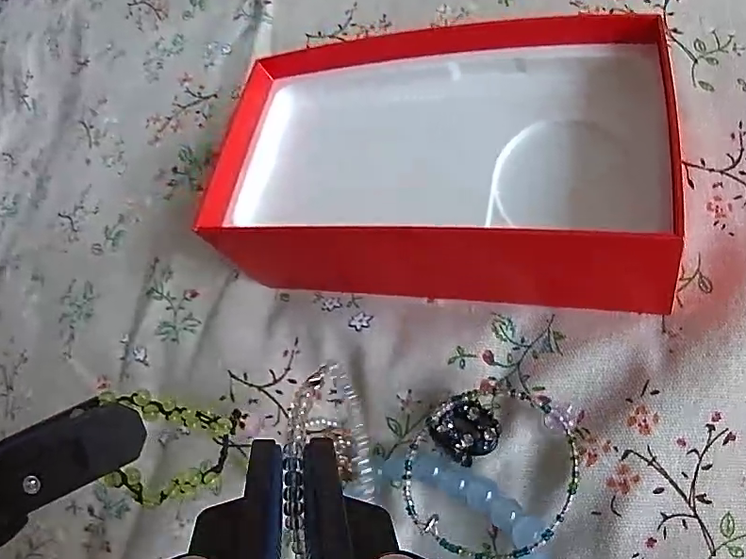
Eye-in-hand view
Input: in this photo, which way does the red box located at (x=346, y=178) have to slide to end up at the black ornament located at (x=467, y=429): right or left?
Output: Right.
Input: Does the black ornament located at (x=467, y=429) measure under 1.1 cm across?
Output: Nope.
